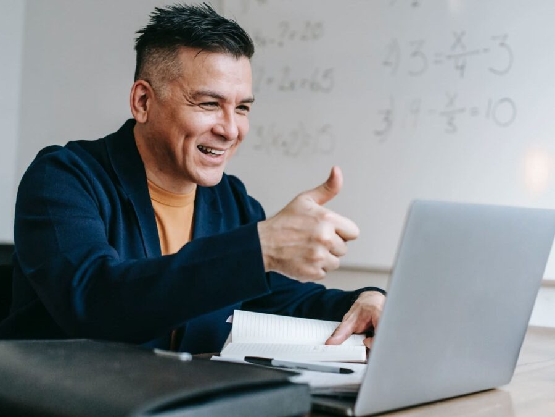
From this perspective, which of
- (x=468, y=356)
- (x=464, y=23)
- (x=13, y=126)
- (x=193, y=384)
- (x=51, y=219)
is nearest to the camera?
(x=193, y=384)

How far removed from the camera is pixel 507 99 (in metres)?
2.17

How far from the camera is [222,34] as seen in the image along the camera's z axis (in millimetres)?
1376

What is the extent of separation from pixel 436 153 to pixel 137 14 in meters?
1.51

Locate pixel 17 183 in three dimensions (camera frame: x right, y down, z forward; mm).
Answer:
(-1213, -118, 3251)

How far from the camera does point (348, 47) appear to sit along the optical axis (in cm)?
248

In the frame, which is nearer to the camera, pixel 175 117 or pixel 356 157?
pixel 175 117

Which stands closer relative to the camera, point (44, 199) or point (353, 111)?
point (44, 199)

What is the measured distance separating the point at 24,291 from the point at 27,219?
0.17 m

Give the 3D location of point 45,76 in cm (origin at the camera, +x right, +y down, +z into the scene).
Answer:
(-107, -60, 321)

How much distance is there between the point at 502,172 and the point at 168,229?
119 cm

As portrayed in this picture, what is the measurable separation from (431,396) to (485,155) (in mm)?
1545

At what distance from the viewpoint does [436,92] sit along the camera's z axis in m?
2.30

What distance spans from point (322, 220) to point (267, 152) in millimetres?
1850

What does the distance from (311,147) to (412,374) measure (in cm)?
187

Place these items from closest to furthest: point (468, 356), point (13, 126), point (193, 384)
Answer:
1. point (193, 384)
2. point (468, 356)
3. point (13, 126)

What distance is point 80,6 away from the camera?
125 inches

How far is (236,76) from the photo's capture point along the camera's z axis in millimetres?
1389

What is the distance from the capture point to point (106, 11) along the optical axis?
311 centimetres

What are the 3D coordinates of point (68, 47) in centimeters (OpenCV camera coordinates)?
(-95, -73, 318)

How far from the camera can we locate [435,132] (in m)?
2.30

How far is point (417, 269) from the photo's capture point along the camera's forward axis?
679mm

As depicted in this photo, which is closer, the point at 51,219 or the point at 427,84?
the point at 51,219
